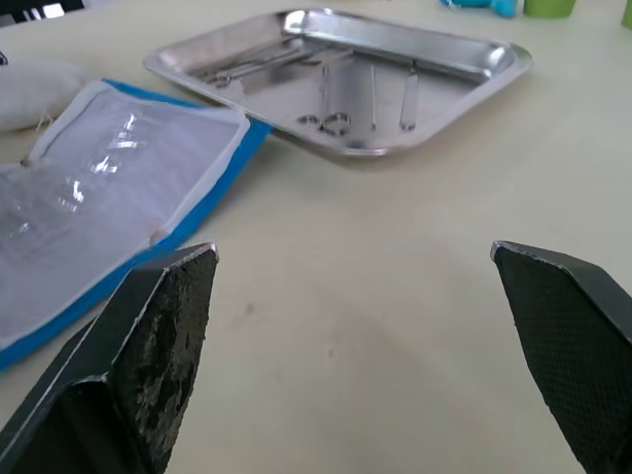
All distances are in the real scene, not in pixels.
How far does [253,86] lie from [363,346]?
27.6 cm

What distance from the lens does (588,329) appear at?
0.066 meters

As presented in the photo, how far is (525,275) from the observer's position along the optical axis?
0.087 meters

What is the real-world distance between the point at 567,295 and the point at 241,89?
0.331 metres

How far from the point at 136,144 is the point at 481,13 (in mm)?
459

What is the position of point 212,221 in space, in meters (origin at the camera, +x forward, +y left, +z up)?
(0.217, 0.056, 0.009)

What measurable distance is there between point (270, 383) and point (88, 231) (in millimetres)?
133

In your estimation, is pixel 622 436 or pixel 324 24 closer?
pixel 622 436

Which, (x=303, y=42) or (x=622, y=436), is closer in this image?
(x=622, y=436)

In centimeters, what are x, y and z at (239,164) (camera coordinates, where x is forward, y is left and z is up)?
(21.8, 4.1, 3.9)

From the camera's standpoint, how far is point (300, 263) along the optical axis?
0.628ft

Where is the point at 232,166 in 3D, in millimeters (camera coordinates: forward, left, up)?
(216, 45, 38)

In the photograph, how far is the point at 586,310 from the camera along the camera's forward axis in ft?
0.218

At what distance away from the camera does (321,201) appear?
22.3 centimetres

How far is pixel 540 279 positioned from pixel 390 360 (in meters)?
0.081

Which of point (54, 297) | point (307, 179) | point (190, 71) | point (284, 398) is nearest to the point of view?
point (284, 398)

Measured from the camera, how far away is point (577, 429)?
0.071m

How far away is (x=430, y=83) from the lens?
13.26 inches

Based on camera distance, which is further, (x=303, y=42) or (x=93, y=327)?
(x=303, y=42)

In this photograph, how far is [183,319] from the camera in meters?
0.077

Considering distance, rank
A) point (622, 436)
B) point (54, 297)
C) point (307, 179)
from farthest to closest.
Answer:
1. point (307, 179)
2. point (54, 297)
3. point (622, 436)

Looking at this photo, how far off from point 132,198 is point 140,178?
0.015 metres

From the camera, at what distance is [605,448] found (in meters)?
0.064
